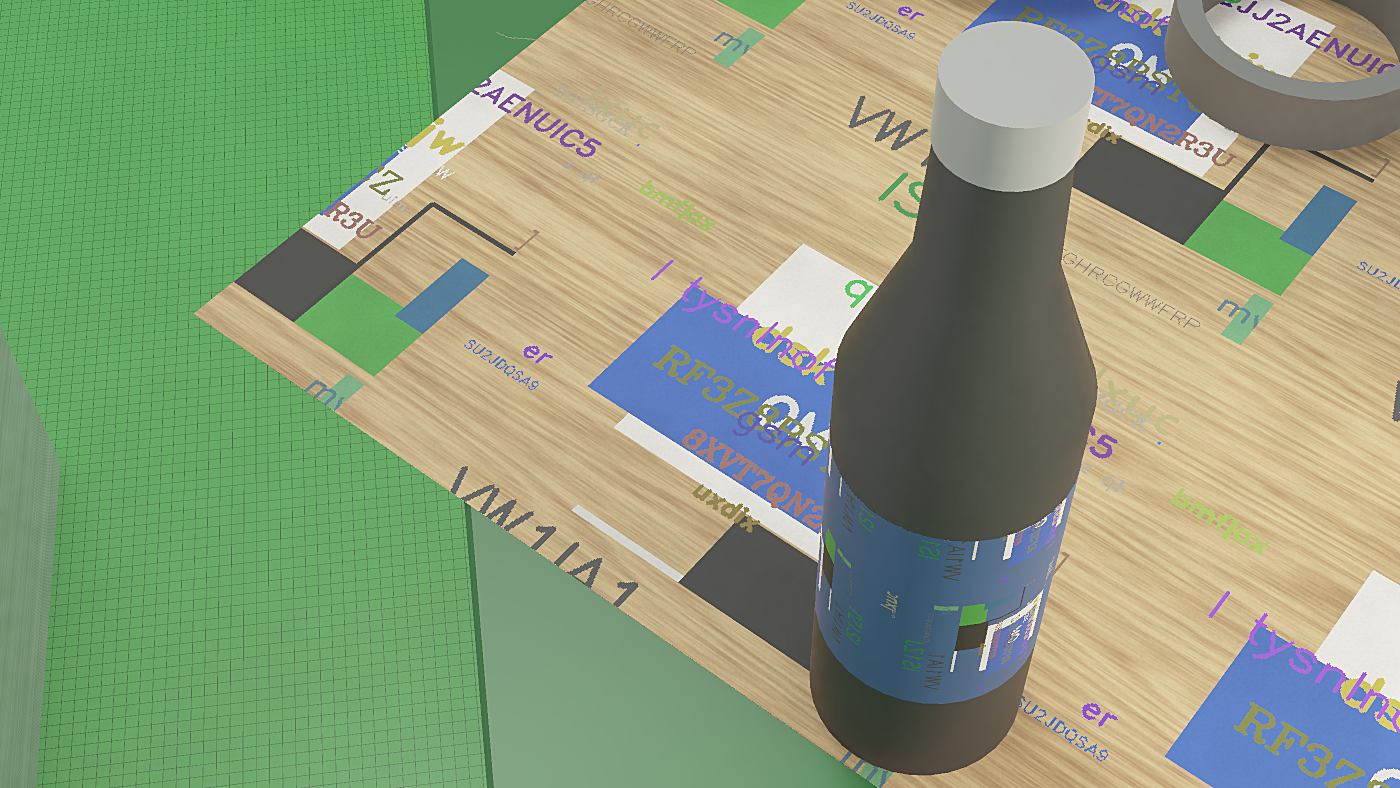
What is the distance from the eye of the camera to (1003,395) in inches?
16.57

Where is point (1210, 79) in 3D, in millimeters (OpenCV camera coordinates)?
(178, -110, 690)

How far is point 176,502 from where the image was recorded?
4.367 feet

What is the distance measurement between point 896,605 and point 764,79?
11.33 inches

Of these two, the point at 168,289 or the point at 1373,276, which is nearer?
the point at 1373,276

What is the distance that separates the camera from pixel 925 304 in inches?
16.36

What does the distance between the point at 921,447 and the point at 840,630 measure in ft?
0.298

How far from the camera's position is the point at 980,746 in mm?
537

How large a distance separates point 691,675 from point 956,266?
19.9 cm

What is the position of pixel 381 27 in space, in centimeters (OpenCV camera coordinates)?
(-26.2, -30.2, 162.5)

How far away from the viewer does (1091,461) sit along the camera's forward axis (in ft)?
1.991

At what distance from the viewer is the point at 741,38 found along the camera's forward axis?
726 mm

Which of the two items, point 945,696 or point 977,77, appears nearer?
point 977,77

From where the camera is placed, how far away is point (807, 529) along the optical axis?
1.941 ft

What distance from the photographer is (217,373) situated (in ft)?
4.593

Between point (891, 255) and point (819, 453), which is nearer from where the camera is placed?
point (819, 453)

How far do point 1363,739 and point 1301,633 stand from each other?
36 mm
